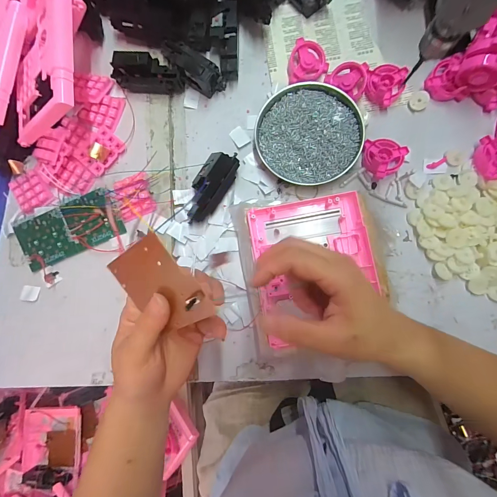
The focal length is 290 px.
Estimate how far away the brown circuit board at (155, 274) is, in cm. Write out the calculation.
Opposite edges: (130, 245), (194, 323)
Actual size ≈ 7.6 cm
Apparent size = √((194 - 130)² + (323 - 245)²) = 101 px
Depth = focal length × actual size / apparent size = 290 × 7.6 / 101 = 21.8 cm
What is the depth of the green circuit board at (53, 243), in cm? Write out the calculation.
Opposite edges: (29, 268), (81, 245)
Actual size ≈ 7.8 cm
Apparent size = √((81 - 29)² + (268 - 245)²) = 57 px
Depth = focal length × actual size / apparent size = 290 × 7.8 / 57 = 39.7 cm
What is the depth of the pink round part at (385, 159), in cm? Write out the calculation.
Opposite edges: (362, 153), (409, 153)
Actual size ≈ 6.0 cm
Apparent size = 409 - 362 = 47 px
Depth = focal length × actual size / apparent size = 290 × 6.0 / 47 = 37.0 cm
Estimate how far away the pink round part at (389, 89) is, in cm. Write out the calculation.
Opposite edges: (391, 64), (379, 109)
Actual size ≈ 6.1 cm
Apparent size = √((391 - 379)² + (109 - 64)²) = 47 px
Depth = focal length × actual size / apparent size = 290 × 6.1 / 47 = 37.6 cm
